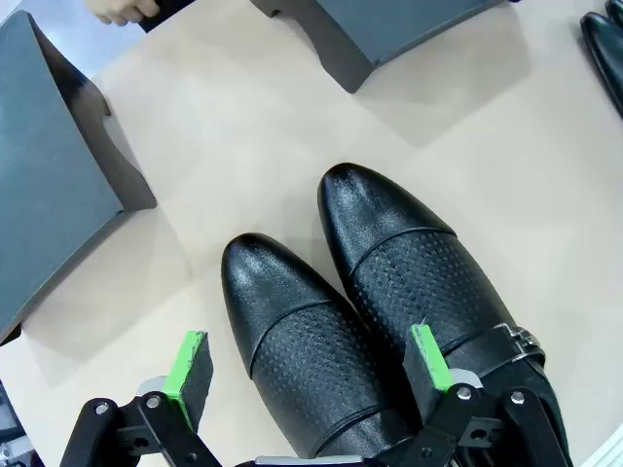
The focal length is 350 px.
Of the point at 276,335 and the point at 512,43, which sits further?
the point at 512,43

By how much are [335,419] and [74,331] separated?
256 mm

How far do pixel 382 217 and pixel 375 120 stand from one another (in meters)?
0.096

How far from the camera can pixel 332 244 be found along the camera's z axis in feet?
0.743

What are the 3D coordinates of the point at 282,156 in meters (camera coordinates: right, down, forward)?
(-0.022, -0.064, 0.270)

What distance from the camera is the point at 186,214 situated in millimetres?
272

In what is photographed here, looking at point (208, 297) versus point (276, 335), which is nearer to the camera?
point (276, 335)

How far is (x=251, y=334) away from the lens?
0.693 ft

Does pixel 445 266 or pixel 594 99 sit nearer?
pixel 445 266

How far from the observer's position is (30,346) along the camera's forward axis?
276mm

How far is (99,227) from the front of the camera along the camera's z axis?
208 mm

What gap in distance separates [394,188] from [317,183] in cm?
6.3

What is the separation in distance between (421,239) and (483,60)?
192 millimetres

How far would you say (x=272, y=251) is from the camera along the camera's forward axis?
0.224 meters

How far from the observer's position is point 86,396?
0.865ft

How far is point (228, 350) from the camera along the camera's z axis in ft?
0.840

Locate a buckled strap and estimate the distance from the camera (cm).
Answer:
[516,340], 16.0 cm

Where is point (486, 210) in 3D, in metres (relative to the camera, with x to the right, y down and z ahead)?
(0.135, -0.022, 0.249)
